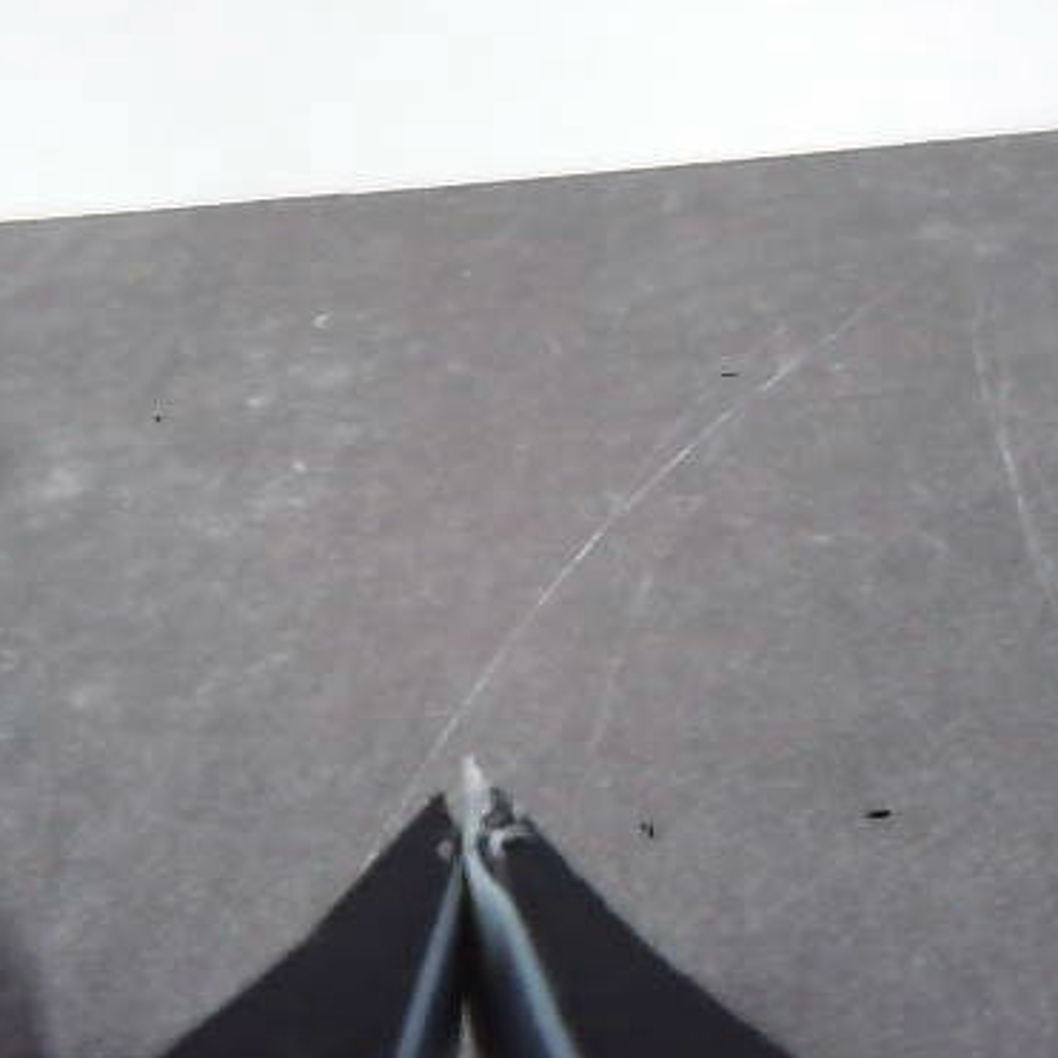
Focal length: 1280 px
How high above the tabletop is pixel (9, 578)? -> 0.0 cm
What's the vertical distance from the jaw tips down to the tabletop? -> 12.2 cm
